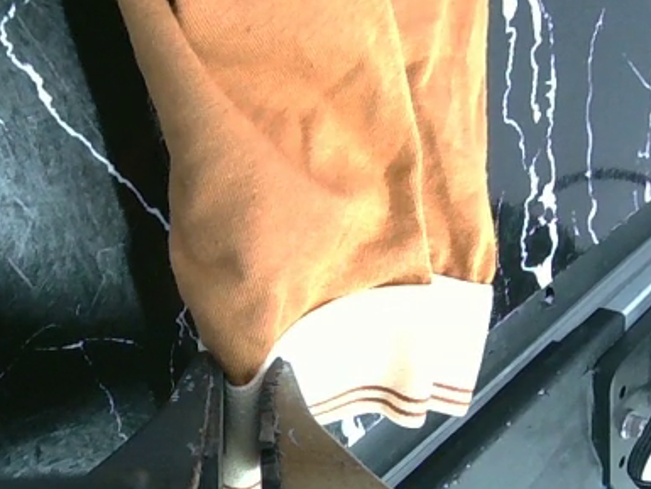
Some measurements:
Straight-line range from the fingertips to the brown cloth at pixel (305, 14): 7.6 cm.
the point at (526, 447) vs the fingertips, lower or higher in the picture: Lower.
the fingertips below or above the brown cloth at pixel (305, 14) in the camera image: Below.
